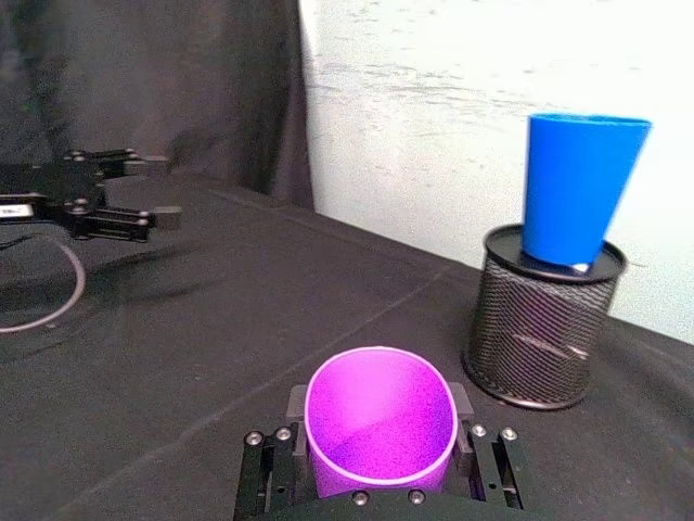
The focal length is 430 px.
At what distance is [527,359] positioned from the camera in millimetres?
266

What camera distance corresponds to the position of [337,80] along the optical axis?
89.8 cm

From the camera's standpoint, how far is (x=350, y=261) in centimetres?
48.1

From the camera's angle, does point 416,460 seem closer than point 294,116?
Yes

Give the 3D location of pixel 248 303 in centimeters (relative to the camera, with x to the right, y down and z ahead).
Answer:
(-8.9, 3.9, 39.3)

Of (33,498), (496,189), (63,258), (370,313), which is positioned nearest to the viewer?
(33,498)

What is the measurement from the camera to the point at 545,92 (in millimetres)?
609

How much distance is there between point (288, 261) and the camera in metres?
0.479

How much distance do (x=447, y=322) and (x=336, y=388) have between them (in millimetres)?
223

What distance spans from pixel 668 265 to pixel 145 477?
0.644 m

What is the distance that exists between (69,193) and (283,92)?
672 mm

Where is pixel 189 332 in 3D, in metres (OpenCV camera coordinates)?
(-0.128, 0.058, 0.348)

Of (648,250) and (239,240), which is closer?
(239,240)

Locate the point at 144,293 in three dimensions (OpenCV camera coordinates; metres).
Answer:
(-0.193, 0.031, 0.407)

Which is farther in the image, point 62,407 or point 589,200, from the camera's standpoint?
point 62,407

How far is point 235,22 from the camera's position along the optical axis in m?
0.789

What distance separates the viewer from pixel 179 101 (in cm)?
77.9

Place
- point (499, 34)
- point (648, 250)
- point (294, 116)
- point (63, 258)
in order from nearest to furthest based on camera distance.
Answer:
1. point (63, 258)
2. point (648, 250)
3. point (499, 34)
4. point (294, 116)

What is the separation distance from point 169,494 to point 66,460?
0.068 metres

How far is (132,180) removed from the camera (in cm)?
78.2

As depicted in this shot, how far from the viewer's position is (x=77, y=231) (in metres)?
0.308

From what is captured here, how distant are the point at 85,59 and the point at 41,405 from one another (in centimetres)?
63.4

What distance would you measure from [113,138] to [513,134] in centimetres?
67.5
